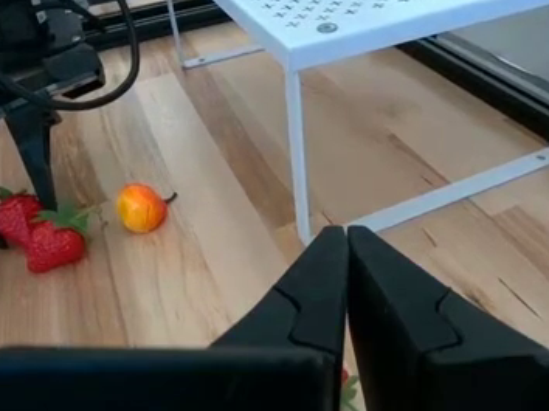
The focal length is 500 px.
1. Which way, leftward or rightward in the camera's view, must the small orange fruit at 140,205 be slid to knock into the strawberry at 16,211?
Leftward
2. Looking from the camera, should the label 'the small orange fruit at 140,205 is on the right of the strawberry at 16,211' be rejected?
No
